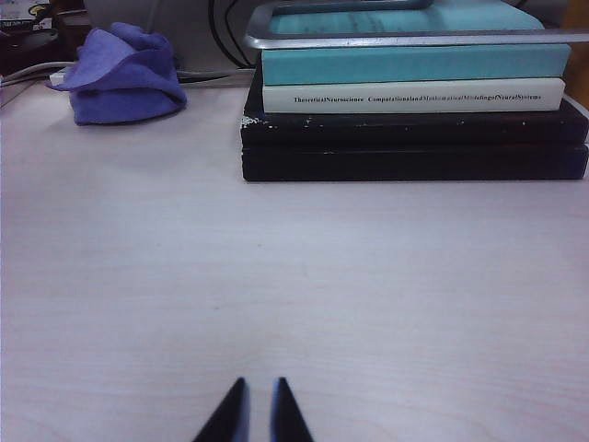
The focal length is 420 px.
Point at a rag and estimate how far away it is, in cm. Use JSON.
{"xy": [124, 73], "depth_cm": 44.2}
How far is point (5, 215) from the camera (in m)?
0.341
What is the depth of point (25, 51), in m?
0.567
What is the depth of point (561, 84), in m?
0.344
